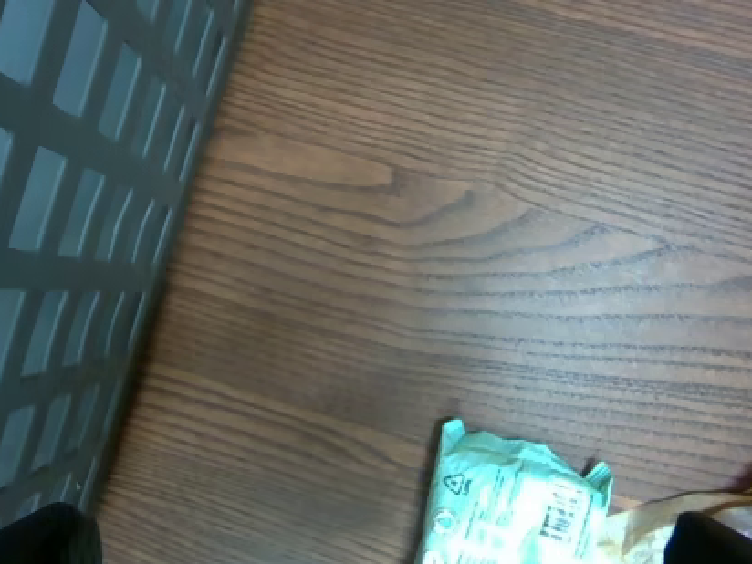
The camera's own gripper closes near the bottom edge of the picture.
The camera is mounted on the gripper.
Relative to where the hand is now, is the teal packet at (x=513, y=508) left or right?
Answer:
right
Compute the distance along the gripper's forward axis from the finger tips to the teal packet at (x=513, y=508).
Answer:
126 mm
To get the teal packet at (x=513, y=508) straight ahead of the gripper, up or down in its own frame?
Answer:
down
